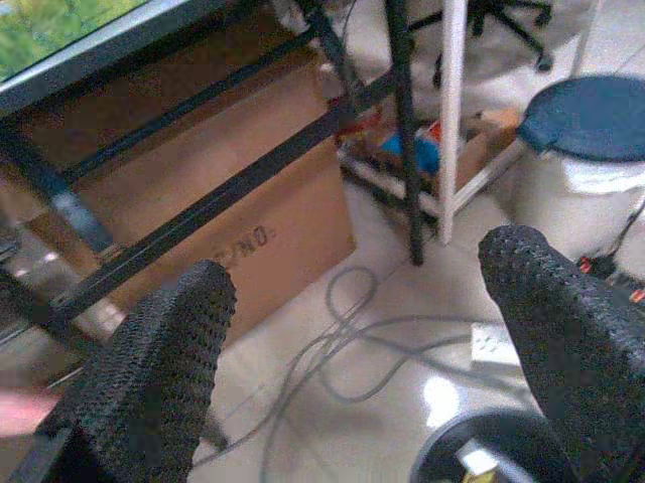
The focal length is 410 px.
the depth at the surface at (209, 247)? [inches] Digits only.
27.9

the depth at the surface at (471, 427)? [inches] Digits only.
20.3

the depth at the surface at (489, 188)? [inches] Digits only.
40.9

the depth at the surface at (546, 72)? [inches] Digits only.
51.8

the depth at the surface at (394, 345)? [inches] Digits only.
33.0

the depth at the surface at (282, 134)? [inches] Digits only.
27.1

